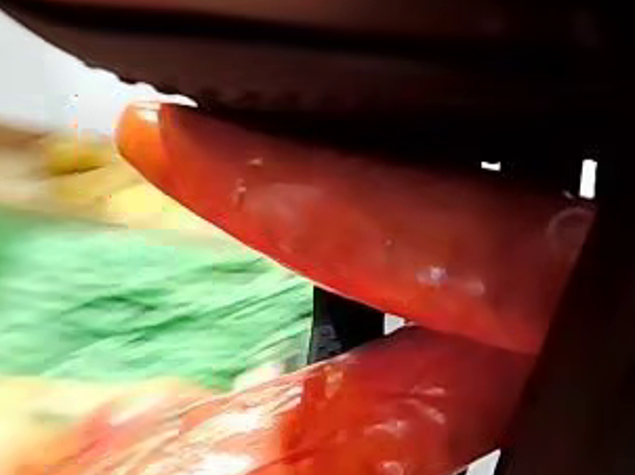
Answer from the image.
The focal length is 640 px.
How far away does the surface at (326, 440) sit from the point where this was shot?
3 inches

In this image, is the surface at (518, 427) over 5.3 inches away from the camera? Return a boolean.
False

Quick check: how far is the surface at (139, 51) from the surface at (329, 215)?
1 inch

Is the surface at (329, 215) at less than 5.8 inches from the camera? Return a boolean.
True

